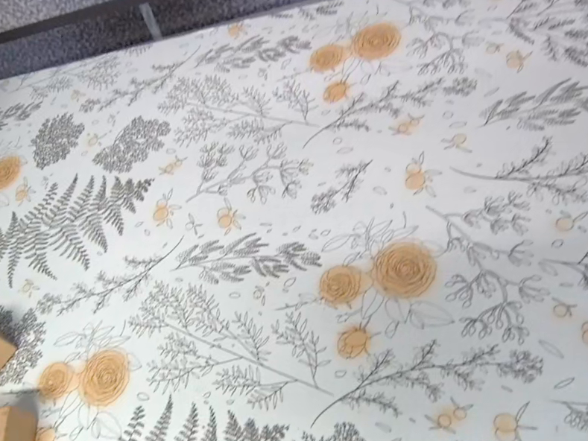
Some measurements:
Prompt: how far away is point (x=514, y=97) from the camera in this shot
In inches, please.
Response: 15 in

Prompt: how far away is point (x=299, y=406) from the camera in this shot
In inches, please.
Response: 12 in

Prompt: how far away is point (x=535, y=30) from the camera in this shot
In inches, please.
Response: 16 in

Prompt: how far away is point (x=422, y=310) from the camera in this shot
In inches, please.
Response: 12 in

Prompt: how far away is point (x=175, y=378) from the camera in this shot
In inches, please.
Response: 13 in

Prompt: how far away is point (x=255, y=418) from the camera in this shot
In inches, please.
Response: 12 in

